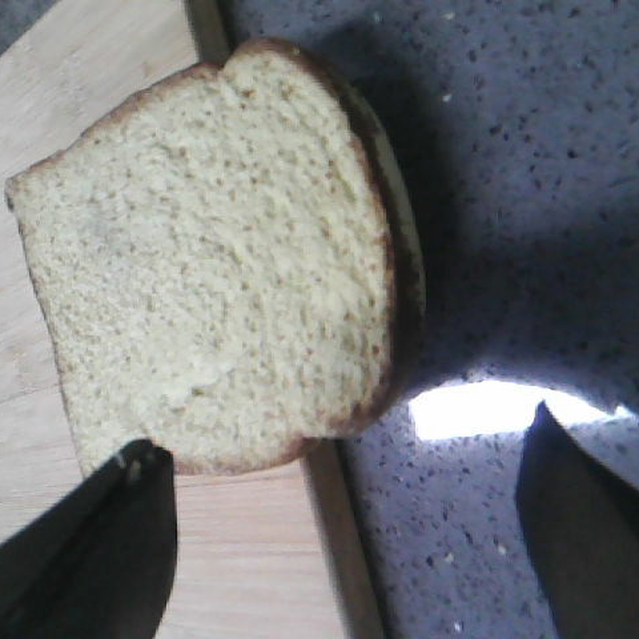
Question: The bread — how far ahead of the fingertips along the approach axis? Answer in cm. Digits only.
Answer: 7.3

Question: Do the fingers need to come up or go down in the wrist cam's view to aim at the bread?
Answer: up

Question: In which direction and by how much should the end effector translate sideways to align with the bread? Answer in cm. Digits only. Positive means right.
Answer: -3.2

